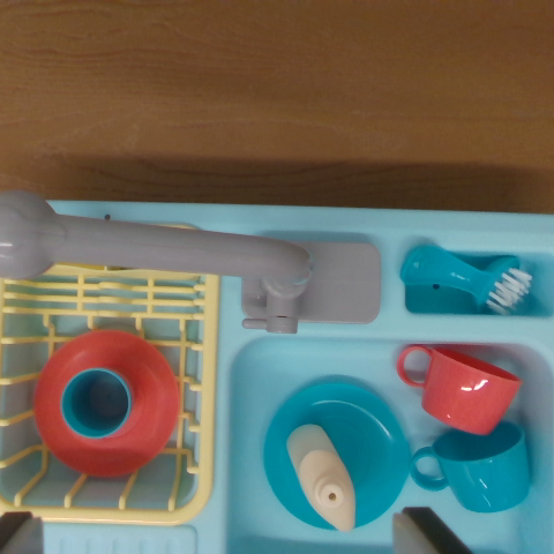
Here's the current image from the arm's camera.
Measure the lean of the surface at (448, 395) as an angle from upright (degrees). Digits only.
49
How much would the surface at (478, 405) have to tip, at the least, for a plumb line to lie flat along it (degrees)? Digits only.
75
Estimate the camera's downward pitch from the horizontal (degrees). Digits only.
85
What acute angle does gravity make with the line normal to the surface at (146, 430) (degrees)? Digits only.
11
